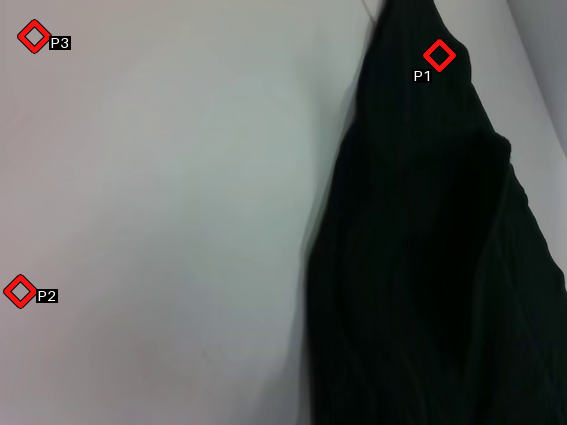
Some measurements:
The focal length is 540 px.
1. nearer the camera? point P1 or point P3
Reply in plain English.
Closer: point P3
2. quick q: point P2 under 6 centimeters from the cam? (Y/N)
N.
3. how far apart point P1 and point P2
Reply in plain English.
Approximately 38.3 centimeters.
